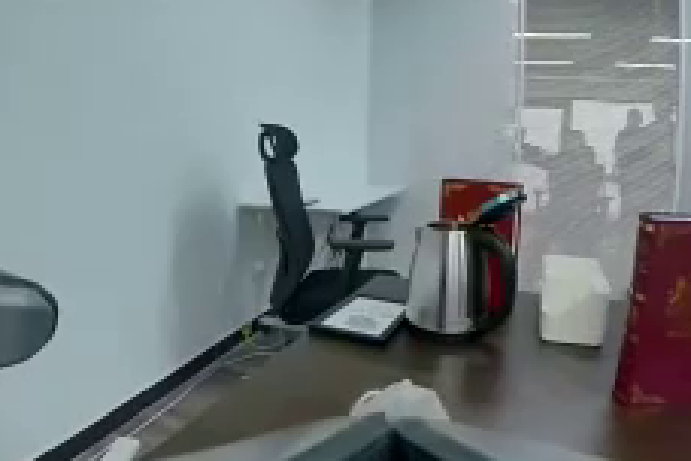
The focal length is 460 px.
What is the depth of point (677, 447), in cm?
48.2
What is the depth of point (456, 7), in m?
3.077
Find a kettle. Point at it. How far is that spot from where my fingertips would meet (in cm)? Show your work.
Where the fingertips would meet: pixel (375, 413), depth: about 10.7 cm
Kettle: pixel (453, 259), depth: about 79.6 cm
Ahead = object depth - fingertip depth = 79.6 - 10.7 = 68.9 cm
Right of the fingertips: about 9.4 cm
Down from the fingertips: about 5.4 cm
Distance = sqrt(ahead^2 + right^2 + down^2) = sqrt(68.9^2 + 9.4^2 + 5.4^2) = 69.7 cm
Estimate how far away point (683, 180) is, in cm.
282.7
